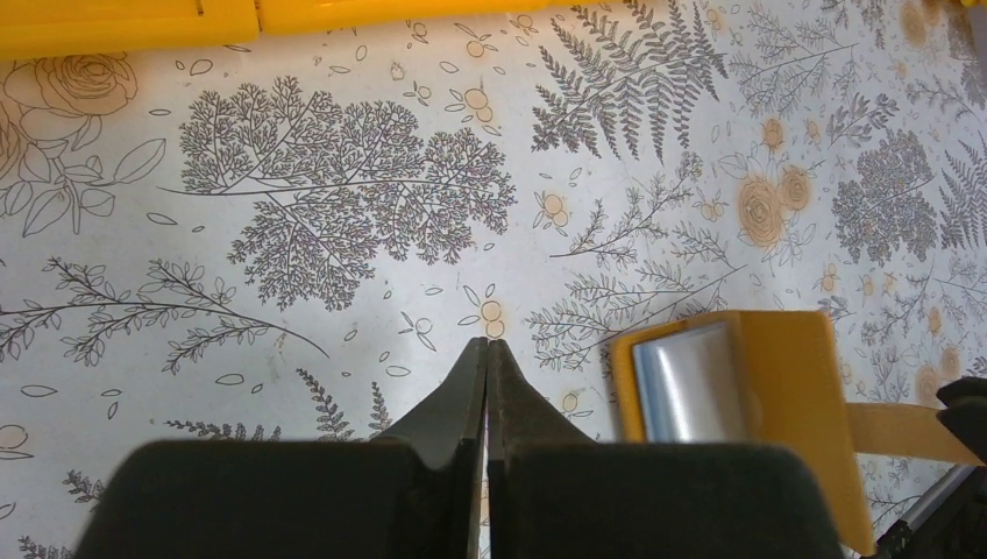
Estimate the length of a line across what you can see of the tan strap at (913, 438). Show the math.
Real size ~ 2.1 cm
Edge pixels: (911, 458), (917, 405)
Size in pixels = sqrt((917 - 911)**2 + (458 - 405)**2) = 53 px
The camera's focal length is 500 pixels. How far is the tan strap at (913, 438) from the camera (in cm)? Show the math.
Depth = focal length * real size / size in pixels = 500 * 2.1 / 53 = 19.8 cm
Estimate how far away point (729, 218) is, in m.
0.29
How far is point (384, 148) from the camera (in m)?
0.20
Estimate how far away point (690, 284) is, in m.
0.28
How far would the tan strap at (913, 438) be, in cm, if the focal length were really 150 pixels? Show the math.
Depth = focal length * real size / size in pixels = 150 * 2.1 / 53 = 5.9 cm
